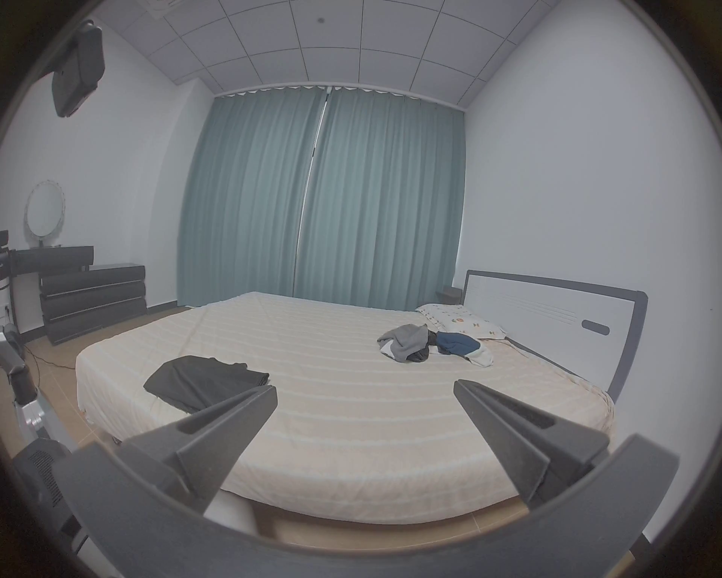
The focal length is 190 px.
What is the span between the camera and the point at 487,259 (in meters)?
1.446

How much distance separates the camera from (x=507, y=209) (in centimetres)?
121.2

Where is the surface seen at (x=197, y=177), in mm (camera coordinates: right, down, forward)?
(-2017, -1390, 1754)

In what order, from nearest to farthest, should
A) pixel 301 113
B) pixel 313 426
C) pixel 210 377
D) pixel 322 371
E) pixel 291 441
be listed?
pixel 291 441
pixel 313 426
pixel 210 377
pixel 322 371
pixel 301 113

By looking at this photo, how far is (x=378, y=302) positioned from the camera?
2011mm

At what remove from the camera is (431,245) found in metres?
1.949

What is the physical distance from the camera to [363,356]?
0.767 metres

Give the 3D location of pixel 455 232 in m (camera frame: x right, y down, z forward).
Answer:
(1.029, -0.620, 1.935)

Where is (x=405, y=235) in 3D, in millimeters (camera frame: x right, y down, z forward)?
(456, -552, 1915)

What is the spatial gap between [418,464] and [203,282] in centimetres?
261.3

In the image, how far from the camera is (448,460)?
30.6 centimetres

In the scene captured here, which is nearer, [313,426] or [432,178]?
[313,426]

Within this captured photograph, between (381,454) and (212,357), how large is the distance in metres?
0.605

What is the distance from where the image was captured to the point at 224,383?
0.428 meters

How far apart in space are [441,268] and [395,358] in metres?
1.540

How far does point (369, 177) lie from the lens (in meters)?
1.820

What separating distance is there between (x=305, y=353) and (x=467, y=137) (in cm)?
269.2

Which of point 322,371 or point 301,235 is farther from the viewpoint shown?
point 301,235

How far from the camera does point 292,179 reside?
179.7cm

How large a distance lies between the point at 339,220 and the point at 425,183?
39.06 inches

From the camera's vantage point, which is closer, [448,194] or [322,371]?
[322,371]

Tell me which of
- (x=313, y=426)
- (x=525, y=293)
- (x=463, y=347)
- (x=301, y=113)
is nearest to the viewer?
(x=313, y=426)

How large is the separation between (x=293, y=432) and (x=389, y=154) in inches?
90.58
